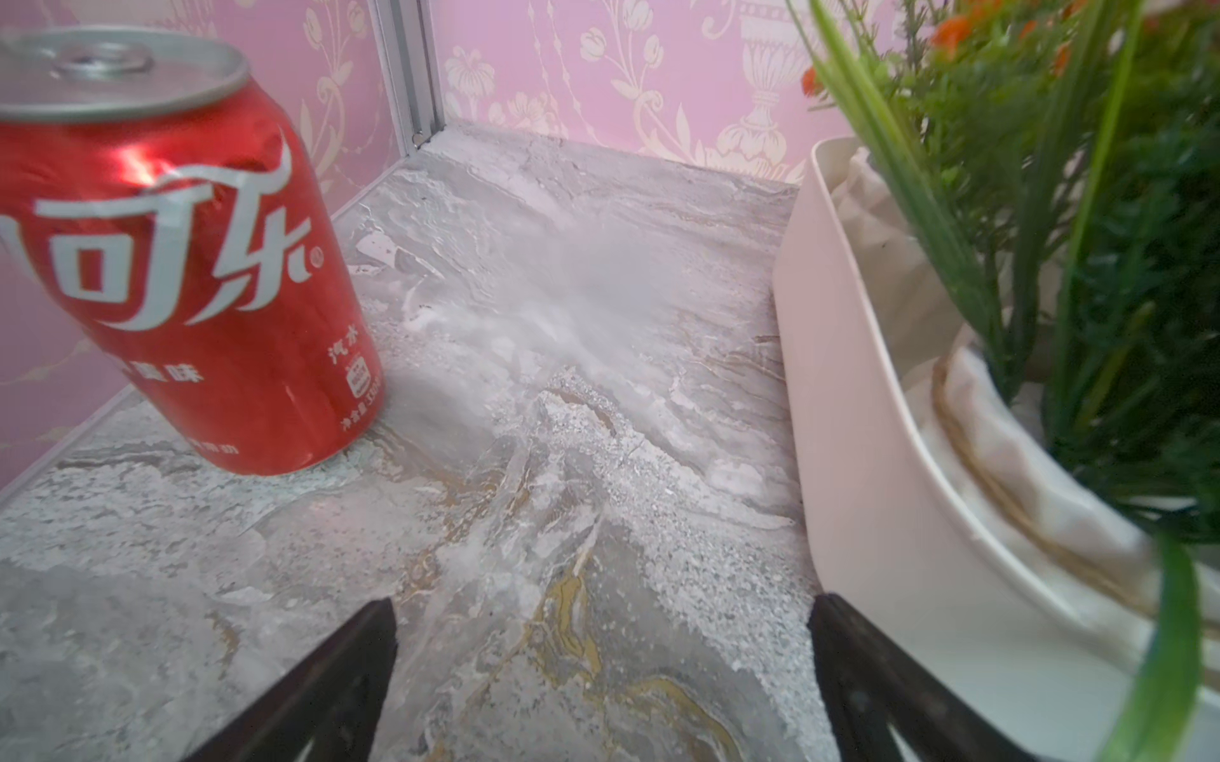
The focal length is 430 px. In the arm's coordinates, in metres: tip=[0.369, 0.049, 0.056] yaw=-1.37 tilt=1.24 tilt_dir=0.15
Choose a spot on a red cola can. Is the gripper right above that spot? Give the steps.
Red cola can: at (167, 223)
Going straight down, the gripper lands at: (585, 670)
Error right in the image ≈ -0.099 m
Error up in the image ≈ 0.055 m
Image right, in the arm's axes = (cos(yaw), sin(yaw)) = (cos(-1.37), sin(-1.37)) = (0.199, -0.980)
Image up, in the arm's axes = (-sin(yaw), cos(yaw)) = (0.980, 0.199)
Move = error right × image right + error up × image up = -0.099 × (0.199, -0.980) + 0.055 × (0.980, 0.199) = (0.034, 0.108) m
Goal = tip + move = (0.369, 0.049) + (0.034, 0.108) = (0.403, 0.157) m
Length of the move = √(0.034² + 0.108²) = 0.113 m
Lined up (within 0.02 m)? 0.113 ≥ 0.02, so no
